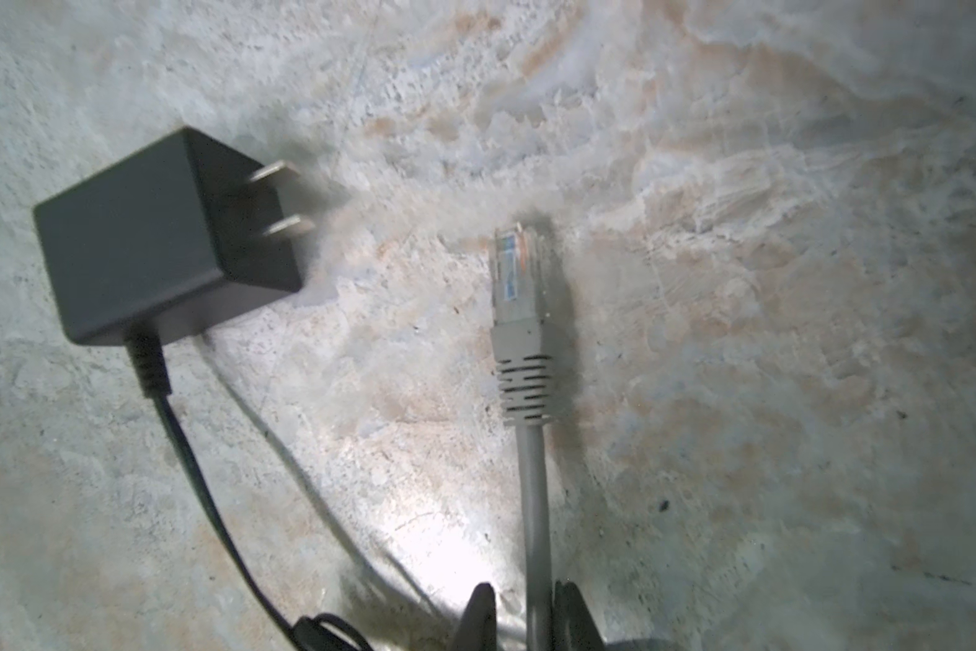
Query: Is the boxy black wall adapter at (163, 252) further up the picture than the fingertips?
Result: yes
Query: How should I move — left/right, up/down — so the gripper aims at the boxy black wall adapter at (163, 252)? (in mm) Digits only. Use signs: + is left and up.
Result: +81, +66
